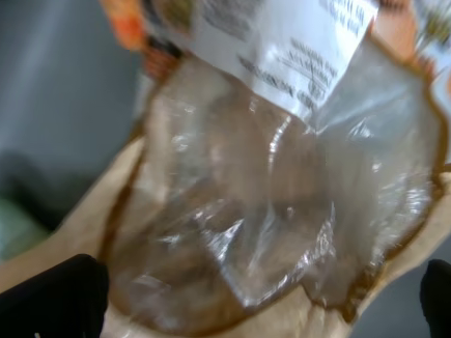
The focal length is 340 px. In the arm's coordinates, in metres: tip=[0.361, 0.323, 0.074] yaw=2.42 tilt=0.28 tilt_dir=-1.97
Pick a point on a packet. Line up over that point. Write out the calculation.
Packet: at (273, 205)
Spot straight below the gripper: (271, 217)
Gap right in the picture ~ 0.001 m
Gap up in the picture ~ 0.005 m
Picture right, in the arm's axes = (cos(yaw), sin(yaw)) = (cos(2.42), sin(2.42)) = (-0.751, 0.661)
Picture up, in the arm's axes = (-sin(yaw), cos(yaw)) = (-0.661, -0.751)
Move = gap right * picture right + gap up * picture up = 0.001 * (-0.751, 0.661) + 0.005 * (-0.661, -0.751) = (-0.004, -0.003) m
New position = tip + move = (0.361, 0.323) + (-0.004, -0.003) = (0.357, 0.320) m
Distance to move = sqrt((-0.004)**2 + (-0.003)**2) = 0.005 m
Already lined up (within 0.02 m)? 0.005 < 0.02, so yes
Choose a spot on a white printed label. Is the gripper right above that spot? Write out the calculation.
White printed label: at (283, 29)
Spot straight below the gripper: (271, 217)
Gap right in the picture ~ 0.004 m
Gap up in the picture ~ 0.071 m
Picture right, in the arm's axes = (cos(yaw), sin(yaw)) = (cos(2.42), sin(2.42)) = (-0.751, 0.661)
Picture up, in the arm's axes = (-sin(yaw), cos(yaw)) = (-0.661, -0.751)
Move = gap right * picture right + gap up * picture up = 0.004 * (-0.751, 0.661) + 0.071 * (-0.661, -0.751) = (-0.050, -0.051) m
New position = tip + move = (0.361, 0.323) + (-0.050, -0.051) = (0.311, 0.272) m
Distance to move = sqrt((-0.050)**2 + (-0.051)**2) = 0.071 m
Lined up (within 0.02 m)? 0.071 >= 0.02, so no
